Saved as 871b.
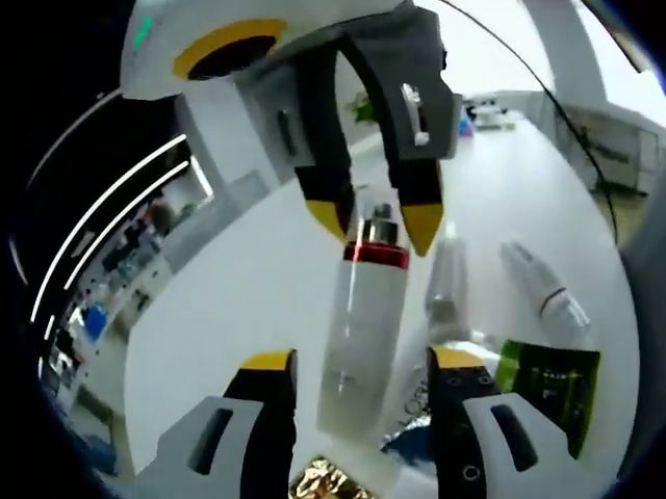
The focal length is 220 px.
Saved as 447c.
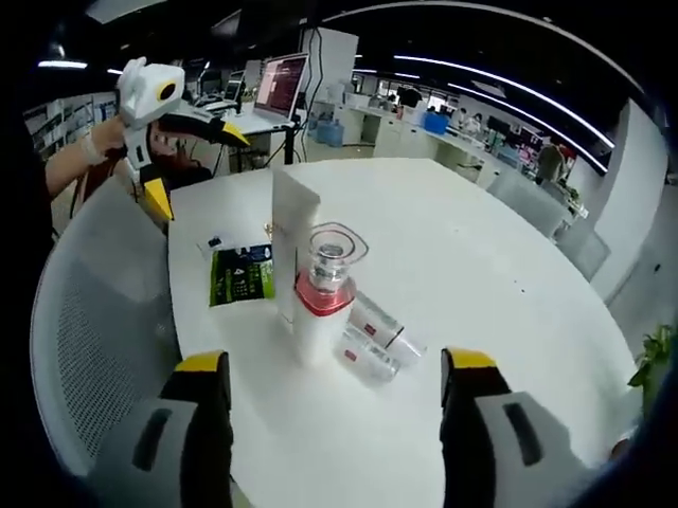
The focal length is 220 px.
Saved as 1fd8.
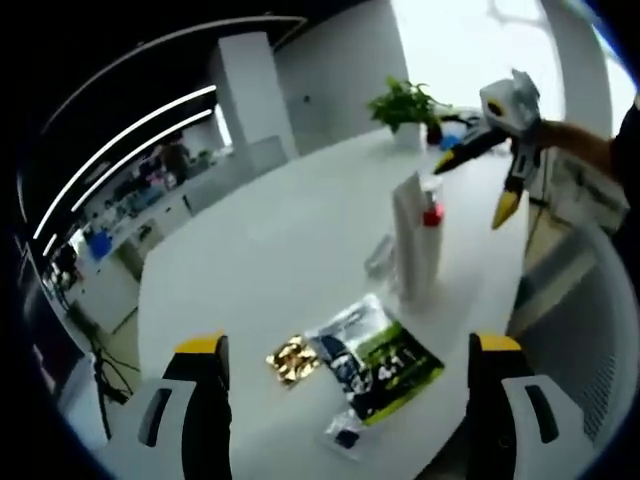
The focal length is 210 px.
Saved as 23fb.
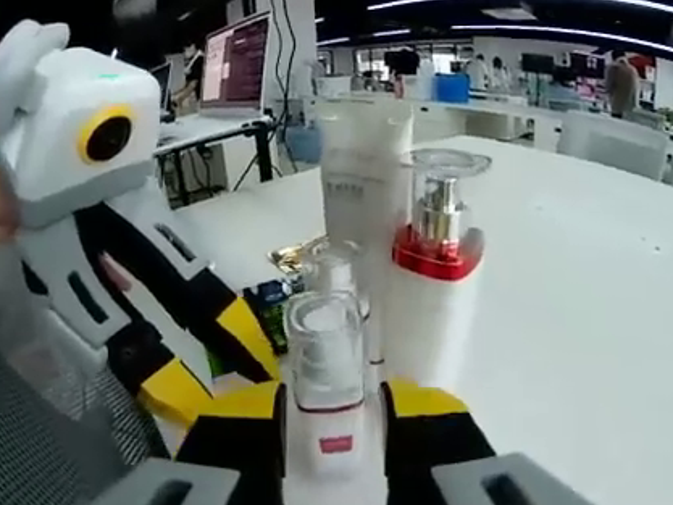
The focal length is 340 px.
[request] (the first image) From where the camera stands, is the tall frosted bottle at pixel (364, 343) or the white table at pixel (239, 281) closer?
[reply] the tall frosted bottle
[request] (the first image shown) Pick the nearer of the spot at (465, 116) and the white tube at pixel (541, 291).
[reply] the white tube at pixel (541, 291)
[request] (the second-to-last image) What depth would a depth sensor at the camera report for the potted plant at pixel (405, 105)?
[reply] ~0.802 meters
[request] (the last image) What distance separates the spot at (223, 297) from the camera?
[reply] ~0.156 meters
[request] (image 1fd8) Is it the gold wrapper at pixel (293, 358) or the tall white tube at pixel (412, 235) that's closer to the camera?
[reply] the tall white tube
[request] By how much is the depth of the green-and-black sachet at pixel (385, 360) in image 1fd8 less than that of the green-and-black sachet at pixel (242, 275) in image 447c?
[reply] 0.075 meters
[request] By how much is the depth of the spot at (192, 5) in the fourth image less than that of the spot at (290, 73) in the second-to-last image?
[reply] 1.747 meters
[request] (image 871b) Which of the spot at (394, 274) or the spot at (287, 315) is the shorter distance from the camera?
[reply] the spot at (394, 274)
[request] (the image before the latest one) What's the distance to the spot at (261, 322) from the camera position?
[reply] ~0.319 meters
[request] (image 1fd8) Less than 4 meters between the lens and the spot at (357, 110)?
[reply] yes
